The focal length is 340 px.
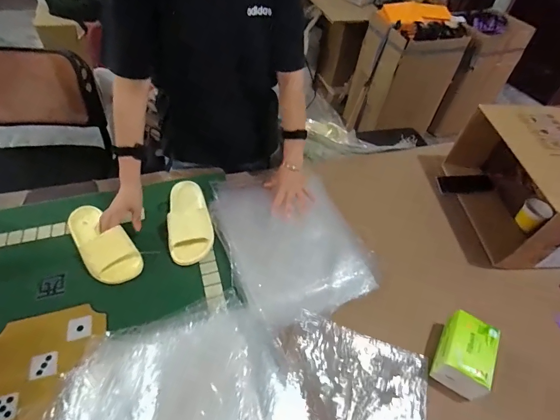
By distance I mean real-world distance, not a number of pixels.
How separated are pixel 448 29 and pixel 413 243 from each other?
3.823 feet

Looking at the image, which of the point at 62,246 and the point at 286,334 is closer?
the point at 286,334

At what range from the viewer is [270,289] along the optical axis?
0.74 m

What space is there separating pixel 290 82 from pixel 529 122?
2.030 ft

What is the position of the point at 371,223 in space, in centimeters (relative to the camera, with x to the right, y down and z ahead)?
(29.8, 4.3, 108.8)

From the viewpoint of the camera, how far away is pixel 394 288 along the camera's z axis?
100.4cm

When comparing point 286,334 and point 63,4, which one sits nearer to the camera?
point 286,334

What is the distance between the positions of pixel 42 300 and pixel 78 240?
0.14 metres

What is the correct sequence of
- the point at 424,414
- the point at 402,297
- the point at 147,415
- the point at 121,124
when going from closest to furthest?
1. the point at 147,415
2. the point at 424,414
3. the point at 121,124
4. the point at 402,297

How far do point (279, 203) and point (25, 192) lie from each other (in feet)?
2.15

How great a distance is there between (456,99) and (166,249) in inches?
75.56

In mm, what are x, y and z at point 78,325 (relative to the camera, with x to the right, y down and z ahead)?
(-397, 229, 690)

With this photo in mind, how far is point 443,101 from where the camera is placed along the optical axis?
6.134 feet

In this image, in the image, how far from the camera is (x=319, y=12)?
1.98 m

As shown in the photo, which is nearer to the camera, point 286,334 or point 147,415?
point 147,415

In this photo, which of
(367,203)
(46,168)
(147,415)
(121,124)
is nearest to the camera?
(147,415)

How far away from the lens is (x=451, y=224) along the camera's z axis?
0.94 m

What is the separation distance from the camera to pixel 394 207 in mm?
1057

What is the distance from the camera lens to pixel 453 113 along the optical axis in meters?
2.01

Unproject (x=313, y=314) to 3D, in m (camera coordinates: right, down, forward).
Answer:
(0.073, 0.222, 0.721)

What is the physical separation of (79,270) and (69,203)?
21.8 cm

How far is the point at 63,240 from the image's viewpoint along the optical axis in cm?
79.8

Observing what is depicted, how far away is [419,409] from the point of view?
2.090 feet
